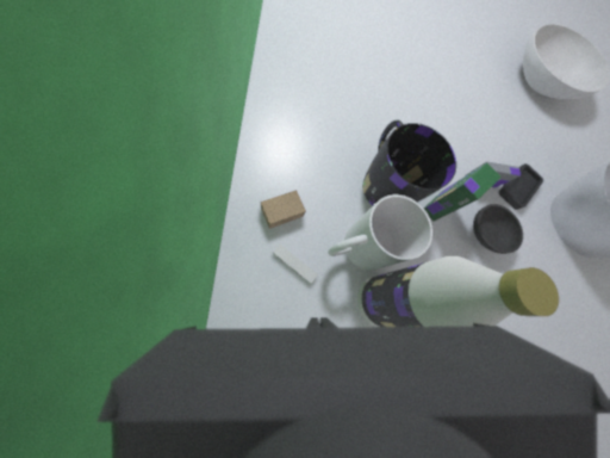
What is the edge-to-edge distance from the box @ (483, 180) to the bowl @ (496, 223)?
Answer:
0.03 meters
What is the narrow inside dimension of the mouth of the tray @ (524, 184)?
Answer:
0.04 meters
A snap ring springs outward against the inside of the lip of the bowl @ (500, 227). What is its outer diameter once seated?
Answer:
0.07 meters
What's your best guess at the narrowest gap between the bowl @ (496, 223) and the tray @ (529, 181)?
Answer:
0.04 meters
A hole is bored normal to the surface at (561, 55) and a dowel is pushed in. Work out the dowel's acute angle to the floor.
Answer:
43 degrees
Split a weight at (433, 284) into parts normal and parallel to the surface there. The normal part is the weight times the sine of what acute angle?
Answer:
26 degrees
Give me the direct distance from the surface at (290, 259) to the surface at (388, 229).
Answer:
0.15 meters
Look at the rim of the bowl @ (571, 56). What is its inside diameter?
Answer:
0.17 meters
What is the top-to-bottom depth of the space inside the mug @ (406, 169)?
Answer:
0.10 meters
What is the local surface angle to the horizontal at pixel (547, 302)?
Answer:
0 degrees
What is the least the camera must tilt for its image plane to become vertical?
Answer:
70 degrees
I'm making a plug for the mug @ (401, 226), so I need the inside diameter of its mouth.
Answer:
0.07 meters
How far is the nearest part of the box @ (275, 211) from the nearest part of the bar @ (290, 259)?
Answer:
0.03 meters
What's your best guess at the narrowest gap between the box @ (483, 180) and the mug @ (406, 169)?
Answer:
0.02 meters
